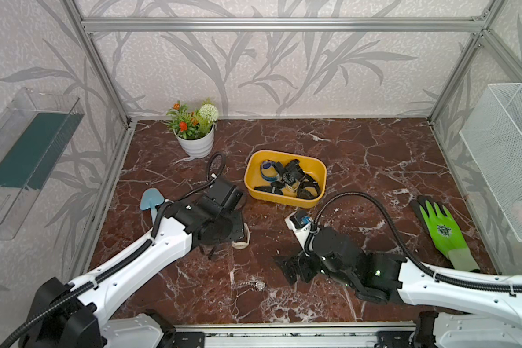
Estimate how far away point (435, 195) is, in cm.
102.2
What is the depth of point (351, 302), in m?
0.819
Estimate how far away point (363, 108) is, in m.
1.255
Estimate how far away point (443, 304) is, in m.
0.514
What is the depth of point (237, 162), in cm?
110.2
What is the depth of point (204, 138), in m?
1.032
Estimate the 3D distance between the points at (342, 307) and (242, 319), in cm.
25.0
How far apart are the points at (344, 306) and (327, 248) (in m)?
0.333
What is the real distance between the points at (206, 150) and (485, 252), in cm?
88.2
